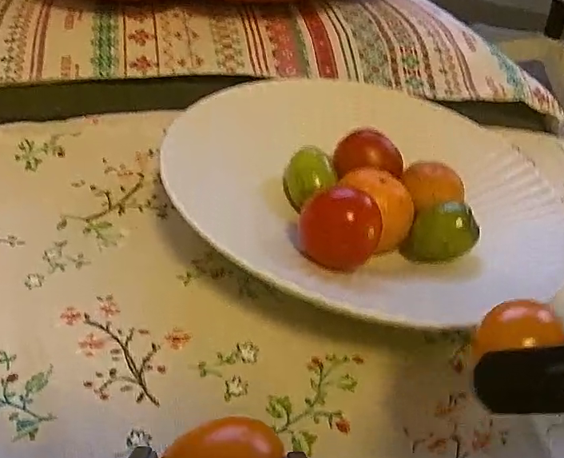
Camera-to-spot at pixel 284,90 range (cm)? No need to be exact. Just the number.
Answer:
36
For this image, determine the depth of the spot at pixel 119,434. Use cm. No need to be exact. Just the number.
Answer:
20
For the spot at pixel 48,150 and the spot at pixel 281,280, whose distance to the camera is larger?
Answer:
spot at pixel 48,150
